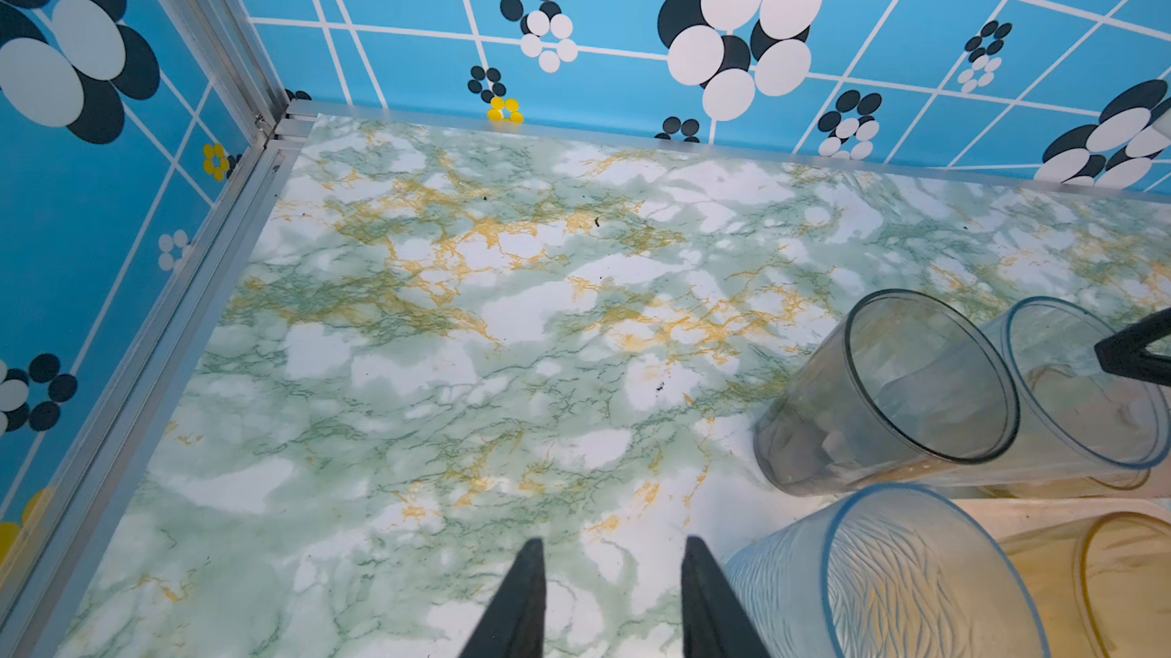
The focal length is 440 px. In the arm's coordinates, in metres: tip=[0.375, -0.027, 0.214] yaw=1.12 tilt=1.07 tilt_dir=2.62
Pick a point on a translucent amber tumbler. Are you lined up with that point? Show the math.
Translucent amber tumbler: at (1119, 577)
Spot straight below the gripper: (559, 604)
Error right in the picture ≈ 0.251 m
Error up in the picture ≈ 0.004 m
Picture right, in the arm's axes = (cos(yaw), sin(yaw)) = (cos(1.12), sin(1.12)) = (0.436, 0.900)
Picture up, in the arm's axes = (-sin(yaw), cos(yaw)) = (-0.900, 0.436)
Move = error right · picture right + error up · picture up = 0.251 · (0.436, 0.900) + 0.004 · (-0.900, 0.436) = (0.106, 0.228) m
Goal = tip + move = (0.375, -0.027) + (0.106, 0.228) = (0.481, 0.201) m
Length of the move = √(0.106² + 0.228²) = 0.251 m
Lined up (within 0.02 m)? 0.251 ≥ 0.02, so no
